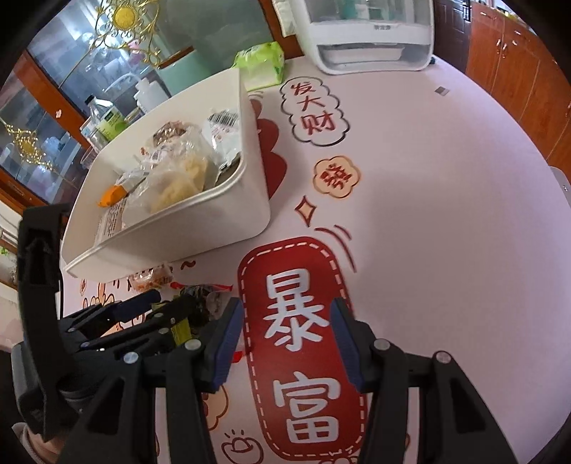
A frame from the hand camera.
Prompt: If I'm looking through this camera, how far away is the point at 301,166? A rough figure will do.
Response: about 23 centimetres

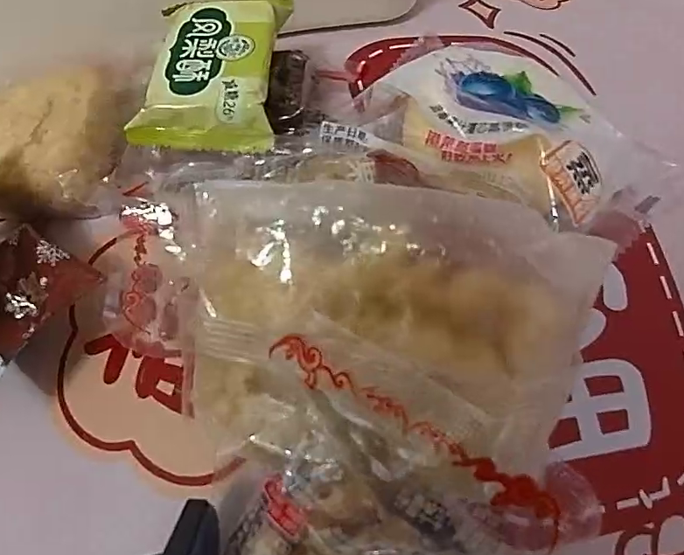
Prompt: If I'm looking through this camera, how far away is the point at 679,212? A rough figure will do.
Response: about 17 centimetres

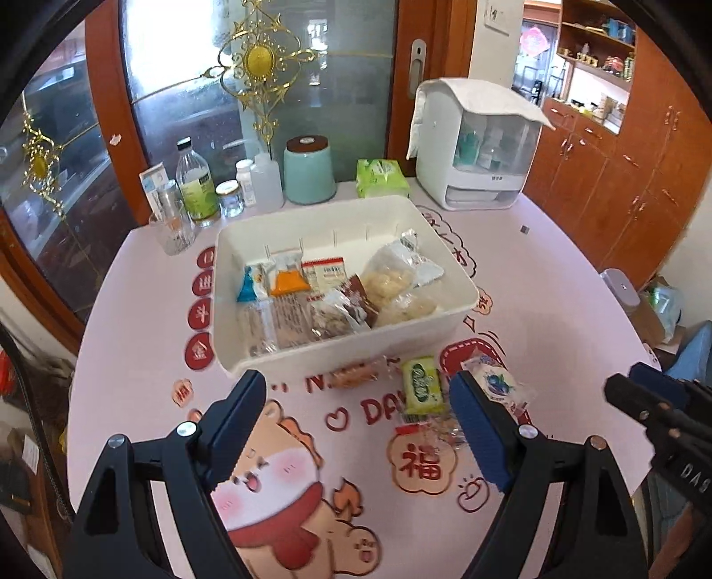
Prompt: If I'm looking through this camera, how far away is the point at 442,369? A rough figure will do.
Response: about 33 centimetres

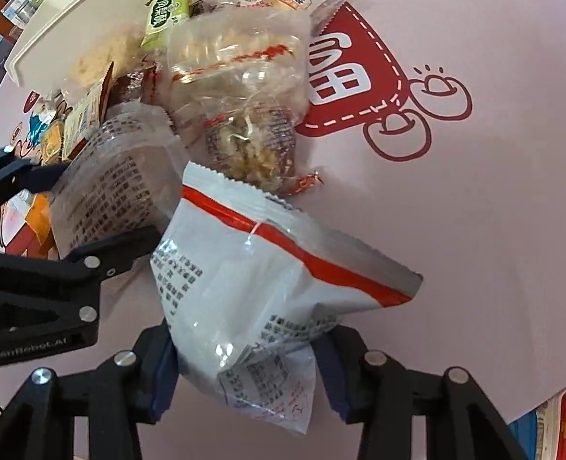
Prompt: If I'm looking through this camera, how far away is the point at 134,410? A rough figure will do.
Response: about 6 centimetres

